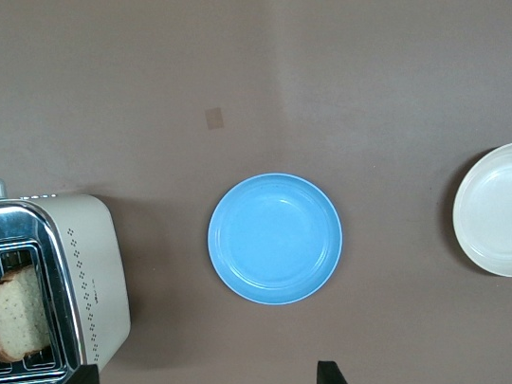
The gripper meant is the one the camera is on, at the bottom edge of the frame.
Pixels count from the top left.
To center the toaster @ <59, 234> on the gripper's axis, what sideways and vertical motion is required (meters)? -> Move 0.186 meters to the left and 0.037 meters up.
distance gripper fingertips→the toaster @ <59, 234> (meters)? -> Approximately 0.312 meters.
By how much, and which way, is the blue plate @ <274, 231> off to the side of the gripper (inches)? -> Should be 2.8 inches to the right.
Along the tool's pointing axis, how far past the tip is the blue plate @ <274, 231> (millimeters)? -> Around 399 millimeters to go.
